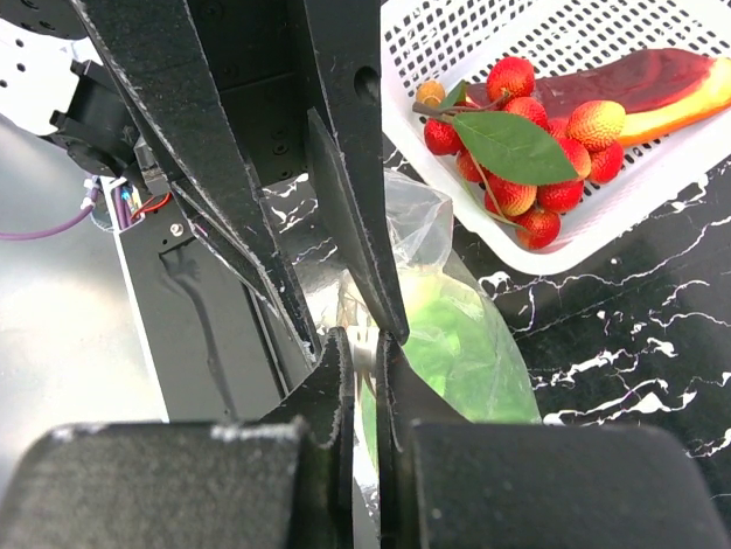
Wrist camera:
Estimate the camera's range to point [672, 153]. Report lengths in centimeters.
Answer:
38.4
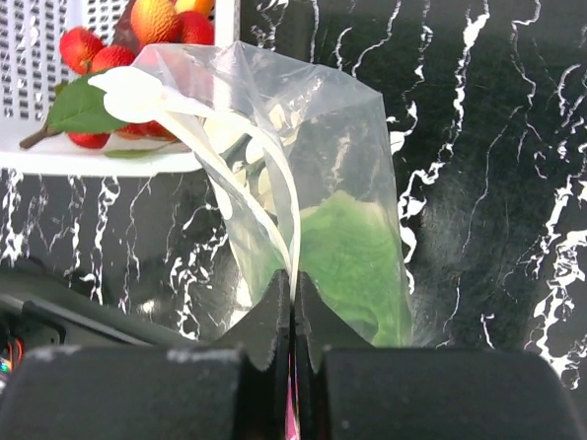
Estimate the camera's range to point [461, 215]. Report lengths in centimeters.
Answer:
34.1
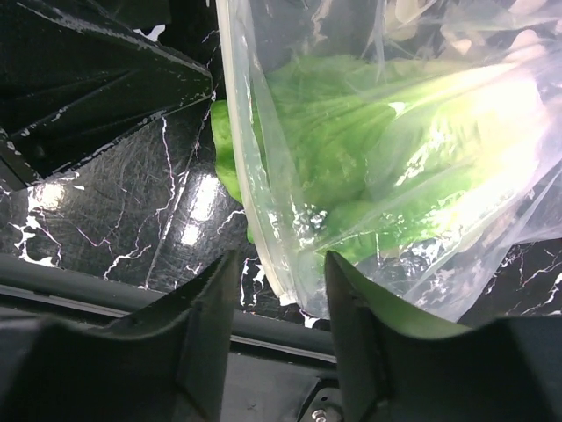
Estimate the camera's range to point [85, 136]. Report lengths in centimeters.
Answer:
13.0
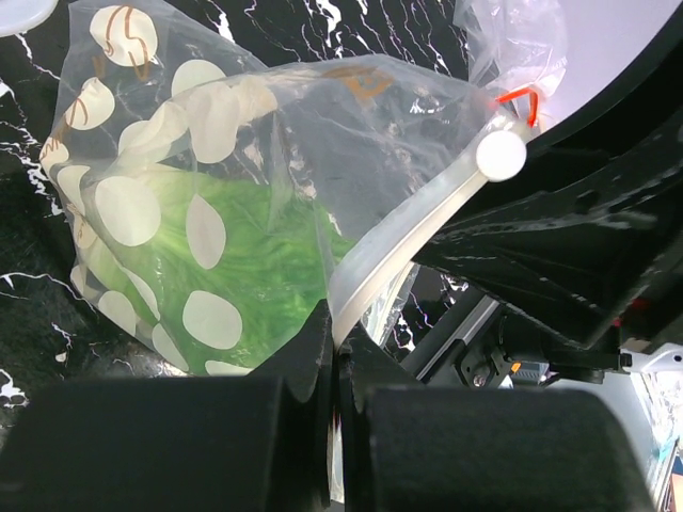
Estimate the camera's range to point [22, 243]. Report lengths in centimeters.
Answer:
26.3
